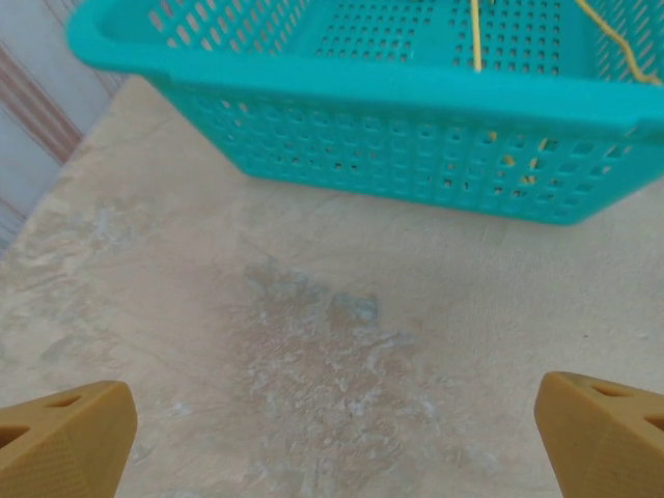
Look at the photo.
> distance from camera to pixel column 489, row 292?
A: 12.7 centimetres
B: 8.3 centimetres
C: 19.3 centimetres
C
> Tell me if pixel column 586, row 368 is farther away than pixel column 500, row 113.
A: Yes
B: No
A
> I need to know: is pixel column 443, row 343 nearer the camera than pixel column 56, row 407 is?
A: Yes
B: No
B
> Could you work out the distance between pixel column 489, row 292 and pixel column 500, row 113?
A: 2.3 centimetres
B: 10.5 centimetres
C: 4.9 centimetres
B
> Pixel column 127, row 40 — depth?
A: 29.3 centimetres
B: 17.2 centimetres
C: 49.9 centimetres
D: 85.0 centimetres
B
